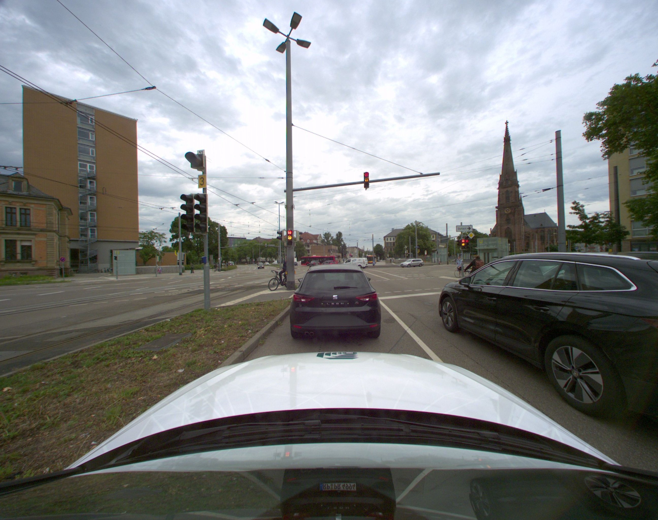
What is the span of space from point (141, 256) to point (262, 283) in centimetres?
6043

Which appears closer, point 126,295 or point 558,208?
point 126,295

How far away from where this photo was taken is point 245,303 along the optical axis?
914 centimetres

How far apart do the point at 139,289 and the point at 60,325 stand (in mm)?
11671

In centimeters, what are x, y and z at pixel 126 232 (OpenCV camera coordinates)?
(-5087, -639, 6052)

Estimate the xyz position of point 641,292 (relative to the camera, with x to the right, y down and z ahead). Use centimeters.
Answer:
(268, 29, 214)

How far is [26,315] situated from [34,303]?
189 inches

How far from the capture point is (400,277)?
22.1m

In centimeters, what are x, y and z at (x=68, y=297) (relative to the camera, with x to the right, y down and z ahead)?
(-1450, 209, 1347)

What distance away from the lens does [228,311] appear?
23.6 feet

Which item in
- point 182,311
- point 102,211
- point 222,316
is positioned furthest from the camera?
point 102,211

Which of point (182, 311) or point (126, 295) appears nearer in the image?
point (182, 311)

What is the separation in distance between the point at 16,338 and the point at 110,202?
235 feet

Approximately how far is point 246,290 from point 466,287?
12.3 metres

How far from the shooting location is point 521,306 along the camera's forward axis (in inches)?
128

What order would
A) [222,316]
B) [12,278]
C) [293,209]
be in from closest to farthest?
1. [222,316]
2. [293,209]
3. [12,278]

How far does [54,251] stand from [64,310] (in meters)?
37.4

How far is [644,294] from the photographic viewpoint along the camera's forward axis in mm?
2093

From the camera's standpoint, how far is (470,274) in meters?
4.69

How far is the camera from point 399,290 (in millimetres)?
12330

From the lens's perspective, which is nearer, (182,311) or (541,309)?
(541,309)

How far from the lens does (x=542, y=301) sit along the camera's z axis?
114 inches

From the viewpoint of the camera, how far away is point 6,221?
3102cm
